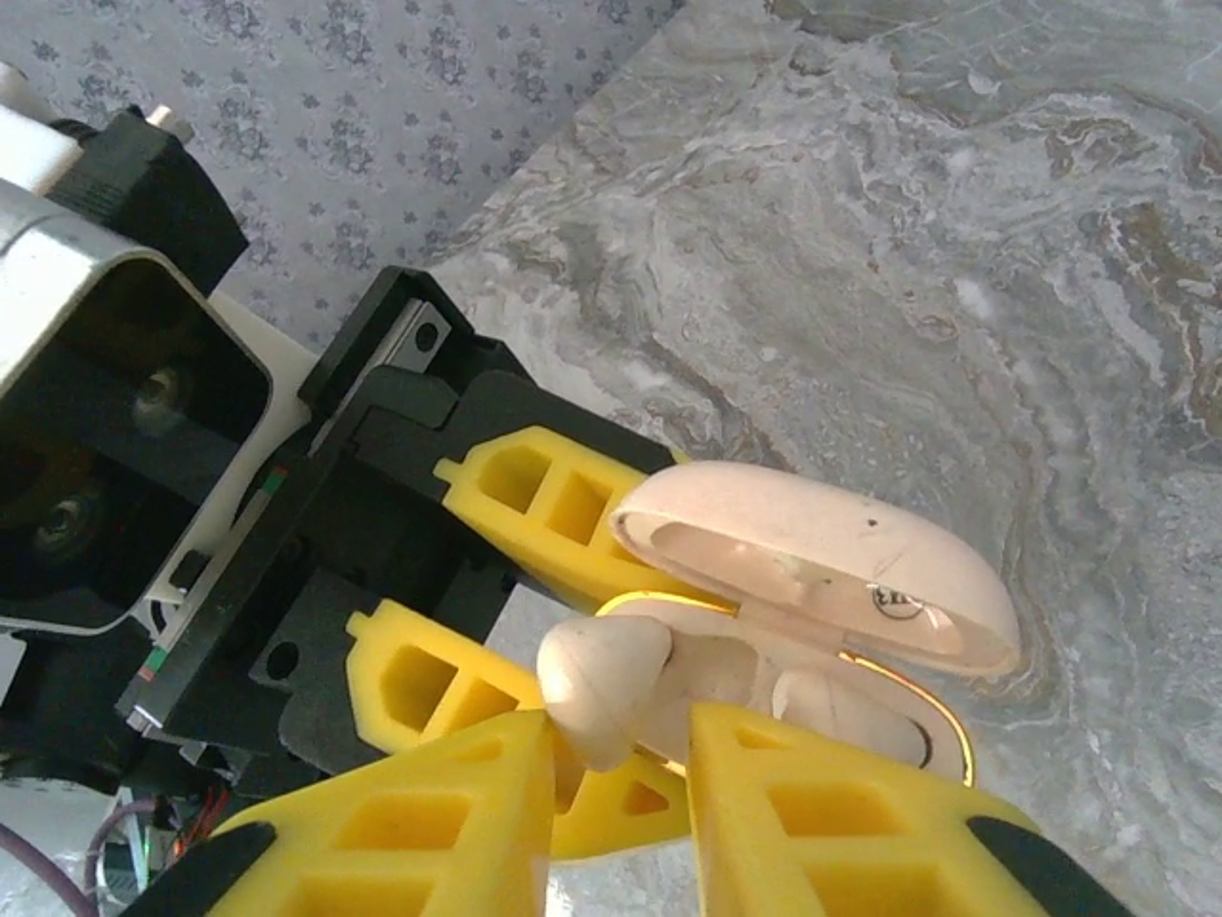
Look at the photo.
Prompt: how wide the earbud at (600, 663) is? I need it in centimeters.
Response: The earbud at (600, 663): about 1.5 centimeters.

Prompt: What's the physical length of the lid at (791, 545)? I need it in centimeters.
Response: 5.0 centimeters end to end.

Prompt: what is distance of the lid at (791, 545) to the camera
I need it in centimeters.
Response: It's 9.0 centimeters away.

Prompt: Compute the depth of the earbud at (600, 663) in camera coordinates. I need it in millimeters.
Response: Looks like 88 millimeters.

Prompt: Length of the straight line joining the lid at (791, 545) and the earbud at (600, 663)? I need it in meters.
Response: Somewhere around 0.027 meters.

